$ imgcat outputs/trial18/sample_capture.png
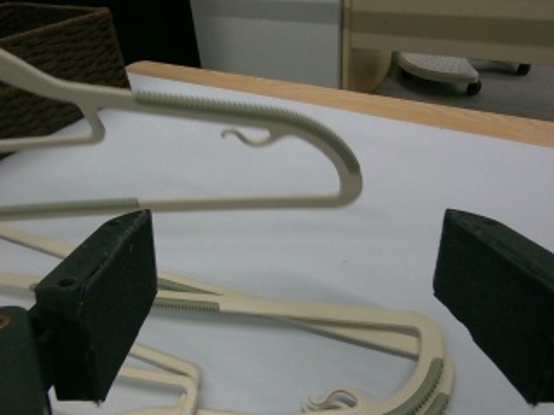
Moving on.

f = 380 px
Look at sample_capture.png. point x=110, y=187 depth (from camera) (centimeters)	37.6
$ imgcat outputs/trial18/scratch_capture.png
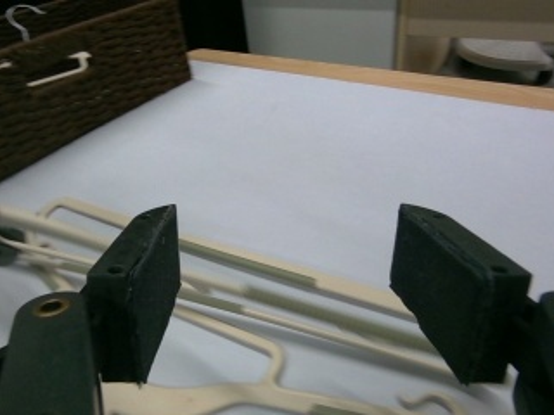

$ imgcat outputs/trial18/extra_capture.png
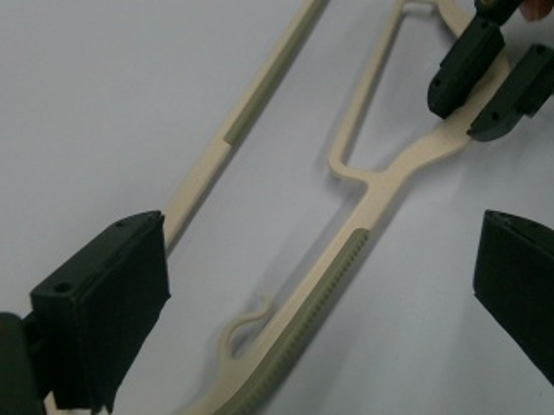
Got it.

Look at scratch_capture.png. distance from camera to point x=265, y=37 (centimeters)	170.2
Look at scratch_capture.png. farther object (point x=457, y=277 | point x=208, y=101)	point x=208, y=101
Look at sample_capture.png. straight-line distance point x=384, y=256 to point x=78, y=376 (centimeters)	24.1
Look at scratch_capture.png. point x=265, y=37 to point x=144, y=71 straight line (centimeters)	134.9
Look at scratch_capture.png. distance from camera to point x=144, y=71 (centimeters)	49.5
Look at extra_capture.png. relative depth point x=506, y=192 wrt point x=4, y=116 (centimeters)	-4.0
